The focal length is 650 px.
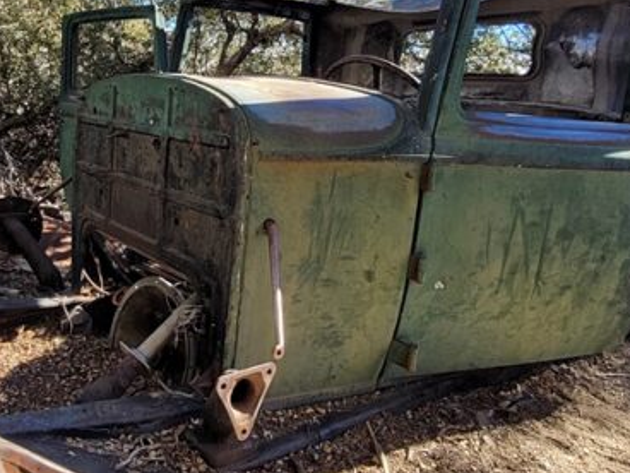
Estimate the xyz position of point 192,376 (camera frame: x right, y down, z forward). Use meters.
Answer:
(-0.53, 0.58, 2.76)

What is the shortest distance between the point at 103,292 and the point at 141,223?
44.2 inches

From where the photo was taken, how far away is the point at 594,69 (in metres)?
3.88

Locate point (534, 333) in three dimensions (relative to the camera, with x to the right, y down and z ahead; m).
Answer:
(0.94, 0.41, 3.14)

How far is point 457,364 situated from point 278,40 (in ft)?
21.4

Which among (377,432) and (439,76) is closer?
(439,76)

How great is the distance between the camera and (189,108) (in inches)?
99.9

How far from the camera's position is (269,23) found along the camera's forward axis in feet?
27.3

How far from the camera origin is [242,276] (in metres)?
2.34

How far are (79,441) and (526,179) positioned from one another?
6.70 feet

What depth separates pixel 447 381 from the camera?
3.39 meters

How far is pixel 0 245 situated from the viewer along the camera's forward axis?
486 centimetres

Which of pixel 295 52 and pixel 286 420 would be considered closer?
pixel 286 420

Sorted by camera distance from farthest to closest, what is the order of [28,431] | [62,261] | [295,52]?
1. [295,52]
2. [62,261]
3. [28,431]

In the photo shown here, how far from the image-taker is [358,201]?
8.13 ft

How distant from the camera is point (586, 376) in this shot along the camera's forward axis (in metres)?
4.07

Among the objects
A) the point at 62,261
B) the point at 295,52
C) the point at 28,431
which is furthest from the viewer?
the point at 295,52

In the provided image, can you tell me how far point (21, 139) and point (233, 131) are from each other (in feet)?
19.6

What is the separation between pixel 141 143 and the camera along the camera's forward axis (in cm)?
294

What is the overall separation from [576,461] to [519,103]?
5.88 feet

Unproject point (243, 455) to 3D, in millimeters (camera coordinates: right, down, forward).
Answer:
(-292, 827, 2595)

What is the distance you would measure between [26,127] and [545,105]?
5910 mm

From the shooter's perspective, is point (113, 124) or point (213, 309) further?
point (113, 124)
